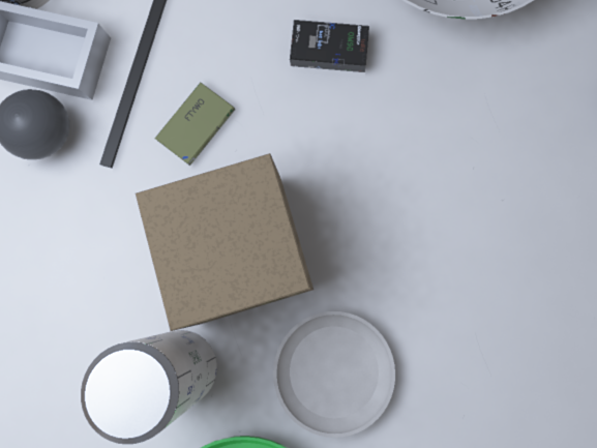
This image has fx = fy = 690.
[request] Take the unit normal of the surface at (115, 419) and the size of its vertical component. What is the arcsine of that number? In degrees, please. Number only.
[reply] 90
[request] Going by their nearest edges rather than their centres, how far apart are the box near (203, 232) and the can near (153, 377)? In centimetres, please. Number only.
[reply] 0.6
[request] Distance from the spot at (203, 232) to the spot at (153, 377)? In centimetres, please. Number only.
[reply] 9.2
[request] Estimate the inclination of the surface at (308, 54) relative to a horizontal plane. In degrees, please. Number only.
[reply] 1
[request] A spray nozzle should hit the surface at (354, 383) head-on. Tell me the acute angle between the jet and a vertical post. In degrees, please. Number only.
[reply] 0
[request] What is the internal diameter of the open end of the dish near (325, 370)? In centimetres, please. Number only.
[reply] 8.0
